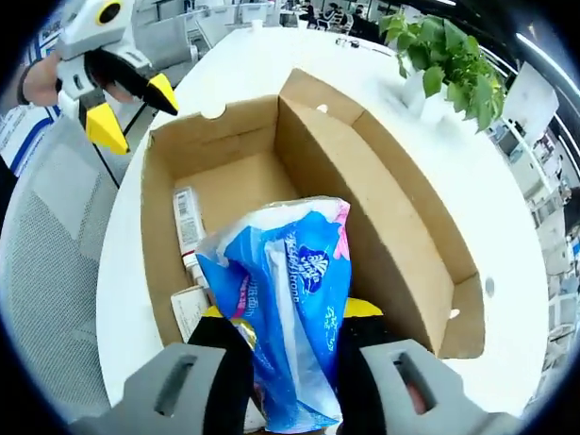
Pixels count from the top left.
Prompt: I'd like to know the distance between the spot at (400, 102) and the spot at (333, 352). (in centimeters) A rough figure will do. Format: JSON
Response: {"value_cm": 59}

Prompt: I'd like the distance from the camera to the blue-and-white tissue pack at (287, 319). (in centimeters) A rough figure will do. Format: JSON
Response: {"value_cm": 6}

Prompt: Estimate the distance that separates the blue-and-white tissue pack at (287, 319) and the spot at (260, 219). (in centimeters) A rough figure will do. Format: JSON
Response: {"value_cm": 4}

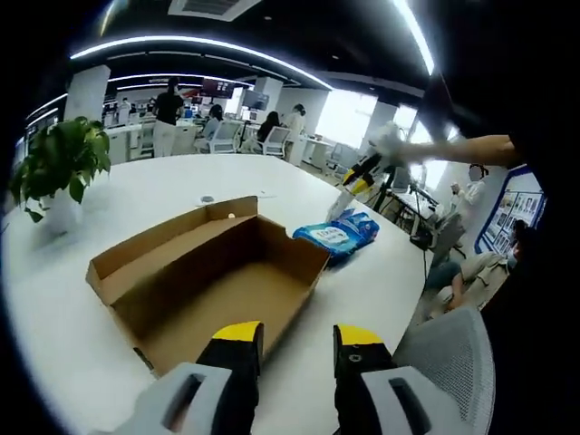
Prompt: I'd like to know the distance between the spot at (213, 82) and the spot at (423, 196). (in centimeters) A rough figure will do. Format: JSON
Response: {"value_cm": 325}

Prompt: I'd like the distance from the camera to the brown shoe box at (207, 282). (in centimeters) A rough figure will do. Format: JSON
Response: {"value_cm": 28}

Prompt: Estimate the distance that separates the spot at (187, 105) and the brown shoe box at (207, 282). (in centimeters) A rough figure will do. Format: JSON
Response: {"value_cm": 571}

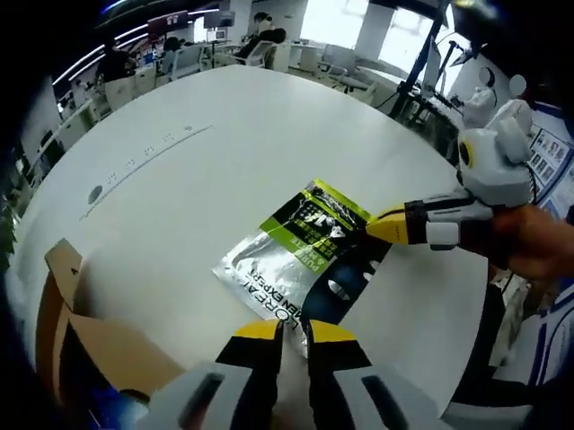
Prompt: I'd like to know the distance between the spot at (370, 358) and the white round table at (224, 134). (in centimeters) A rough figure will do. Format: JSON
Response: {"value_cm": 36}

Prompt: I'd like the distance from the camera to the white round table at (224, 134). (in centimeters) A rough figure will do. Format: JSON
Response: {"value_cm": 28}

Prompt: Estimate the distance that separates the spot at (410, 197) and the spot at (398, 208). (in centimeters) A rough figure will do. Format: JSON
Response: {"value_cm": 10}

